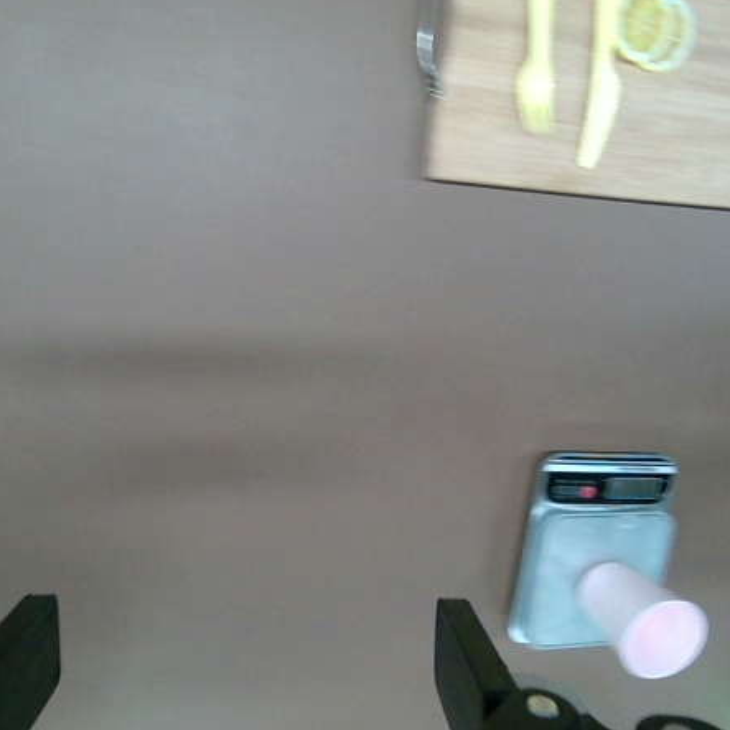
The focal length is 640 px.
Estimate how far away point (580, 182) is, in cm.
55.1
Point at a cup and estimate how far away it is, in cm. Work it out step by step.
Location: (656, 631)
Endpoints: (618, 657), (656, 586)
Size in the image = sqrt((656 - 618)^2 + (657 - 586)^2) = 81 px
Physical size: about 7.0 cm
Distance from the camera = focal length * physical size / size in the image = 640 * 7.0 / 81 = 55.3 cm
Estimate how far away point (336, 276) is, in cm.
53.6
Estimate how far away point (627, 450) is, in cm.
63.0
